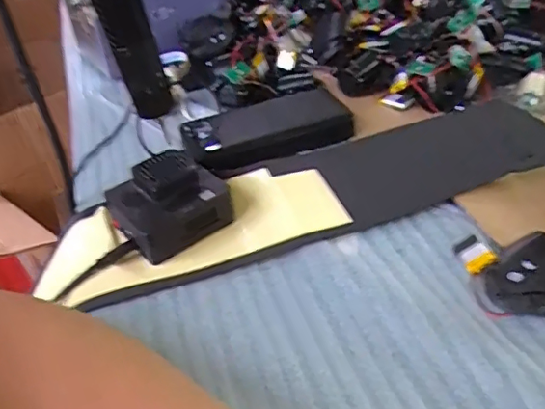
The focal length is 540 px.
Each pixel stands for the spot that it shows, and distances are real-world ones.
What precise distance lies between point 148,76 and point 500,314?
0.314 metres

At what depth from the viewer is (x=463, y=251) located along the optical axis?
0.375 metres

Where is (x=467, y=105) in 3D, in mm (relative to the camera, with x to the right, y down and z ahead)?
(188, -96, 522)

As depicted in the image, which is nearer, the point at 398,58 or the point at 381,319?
the point at 381,319

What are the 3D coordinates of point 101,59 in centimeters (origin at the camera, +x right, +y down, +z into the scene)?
(-22.8, -19.4, 73.2)

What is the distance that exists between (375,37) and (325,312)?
38.6 centimetres

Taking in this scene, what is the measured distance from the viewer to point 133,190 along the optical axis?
0.436 m

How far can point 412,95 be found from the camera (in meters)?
0.552

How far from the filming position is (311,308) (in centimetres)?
35.5

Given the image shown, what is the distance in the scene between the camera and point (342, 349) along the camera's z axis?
0.328m

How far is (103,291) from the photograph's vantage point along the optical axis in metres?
0.388

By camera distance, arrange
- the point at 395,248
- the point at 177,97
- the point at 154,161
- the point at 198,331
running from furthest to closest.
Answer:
the point at 177,97, the point at 154,161, the point at 395,248, the point at 198,331

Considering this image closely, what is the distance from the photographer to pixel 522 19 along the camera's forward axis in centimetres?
62.4

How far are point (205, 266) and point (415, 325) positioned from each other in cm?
15.3

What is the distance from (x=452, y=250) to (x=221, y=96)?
0.313m

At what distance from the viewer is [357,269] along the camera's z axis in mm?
376

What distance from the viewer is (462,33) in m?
0.576

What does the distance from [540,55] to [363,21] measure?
0.651 ft

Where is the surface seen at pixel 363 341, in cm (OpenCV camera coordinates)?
(5.5, 8.4, 33.1)

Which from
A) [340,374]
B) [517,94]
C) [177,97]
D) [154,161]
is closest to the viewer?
[340,374]

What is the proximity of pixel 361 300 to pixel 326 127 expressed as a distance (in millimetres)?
205

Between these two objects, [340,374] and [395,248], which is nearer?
[340,374]

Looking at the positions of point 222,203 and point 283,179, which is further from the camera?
point 283,179
